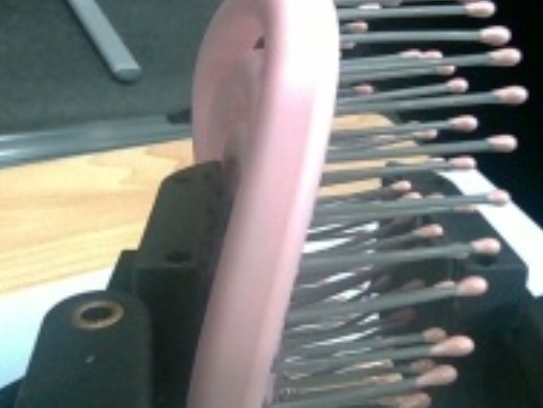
Question: Where along the depth axis is point x=53, y=99, counting from the camera? Round it. Spell it out.
Answer: Fifty-three inches.

Question: Of point x=30, y=170 and point x=248, y=320, which has the smaller depth?
Answer: Point x=248, y=320.

Question: As seen in the photo, which lies farther from the camera: point x=231, y=363 or point x=33, y=73?
Answer: Point x=33, y=73.

